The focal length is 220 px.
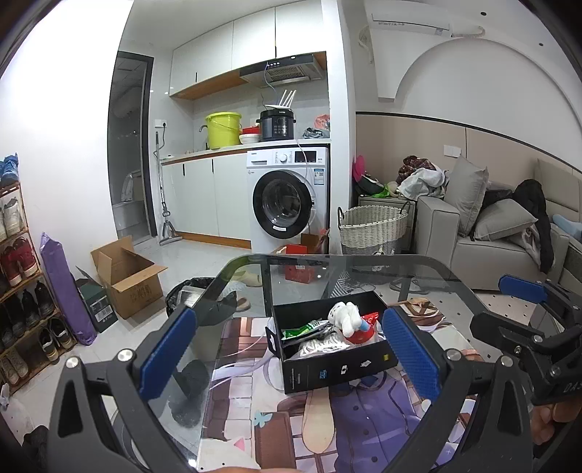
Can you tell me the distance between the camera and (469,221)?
3.433 feet

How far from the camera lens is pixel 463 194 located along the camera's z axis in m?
1.035

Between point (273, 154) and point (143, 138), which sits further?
point (143, 138)

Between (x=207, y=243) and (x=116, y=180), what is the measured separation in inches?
47.25

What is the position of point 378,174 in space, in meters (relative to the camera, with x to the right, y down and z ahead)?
(0.777, -0.588, 1.782)

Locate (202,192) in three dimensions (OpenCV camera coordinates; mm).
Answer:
(-817, -469, 1958)

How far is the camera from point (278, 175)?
57.88 inches

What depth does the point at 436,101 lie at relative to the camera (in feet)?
4.440

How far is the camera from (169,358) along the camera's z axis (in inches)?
2.83

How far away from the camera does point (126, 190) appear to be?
1.833 m

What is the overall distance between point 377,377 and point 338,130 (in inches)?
55.89

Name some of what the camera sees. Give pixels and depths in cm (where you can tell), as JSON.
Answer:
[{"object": "sofa", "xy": [479, 263], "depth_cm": 99.8}, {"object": "green packet", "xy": [302, 329]}, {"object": "wicker basket", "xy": [373, 227], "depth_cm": 117.1}, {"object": "black bin", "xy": [196, 294]}, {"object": "cardboard box", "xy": [127, 280], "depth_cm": 93.2}, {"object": "printed mat", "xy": [364, 418], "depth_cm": 20.2}]

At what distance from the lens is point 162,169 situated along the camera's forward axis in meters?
2.061

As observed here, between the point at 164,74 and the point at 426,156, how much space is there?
2.875 metres

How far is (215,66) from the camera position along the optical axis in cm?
159.6

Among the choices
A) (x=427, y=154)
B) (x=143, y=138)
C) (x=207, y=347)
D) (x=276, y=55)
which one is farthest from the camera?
(x=143, y=138)

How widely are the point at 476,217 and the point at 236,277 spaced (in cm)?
142.3
